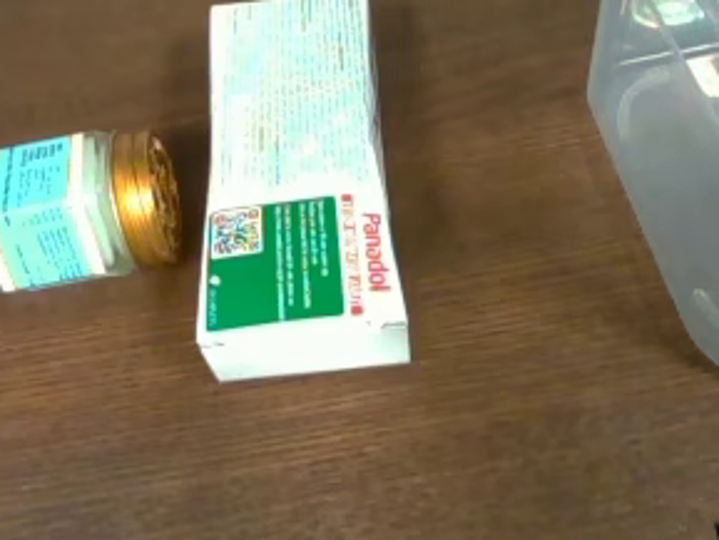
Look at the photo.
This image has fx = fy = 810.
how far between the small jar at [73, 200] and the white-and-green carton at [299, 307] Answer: 0.067 m
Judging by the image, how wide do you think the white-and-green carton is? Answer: 0.046 m
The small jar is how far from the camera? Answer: 0.212 m
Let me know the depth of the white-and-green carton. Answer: 0.197 m
